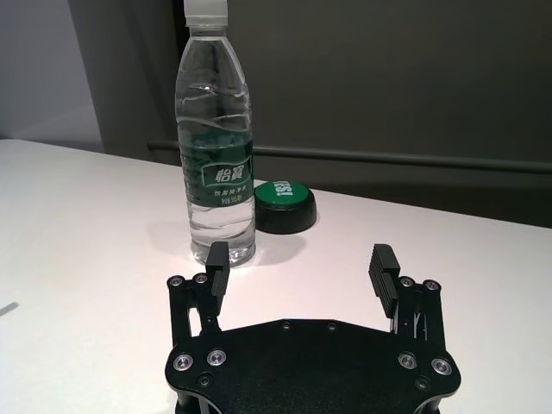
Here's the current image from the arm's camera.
- When you look at this picture and think about how far things are from the camera, which would you say is nearer, the spot at column 307, row 161 or the spot at column 392, row 43? Answer in a sentence.
- In the comparison between the spot at column 307, row 161 and the spot at column 392, row 43, the closer to the camera is the spot at column 392, row 43.
- Depth to the spot at column 287, row 379, please. Answer in a sentence.
- The distance from the camera to the spot at column 287, row 379 is 0.096 m.
- What depth does the camera see the spot at column 176, row 61 at? Answer in a sentence.
- In this image, the depth of the spot at column 176, row 61 is roughly 0.867 m.
- Is the spot at column 317, row 124 set back farther from the camera than the spot at column 106, row 178? Reply YES or NO.
- YES
- distance camera the spot at column 316, row 22
Answer in a sentence.
- Measured from the camera, the spot at column 316, row 22 is 0.771 m away.
- How far are the spot at column 106, row 178 and the spot at column 176, row 61 from each other? Answer in a sentence.
- The actual distance between the spot at column 106, row 178 and the spot at column 176, row 61 is close to 0.499 m.
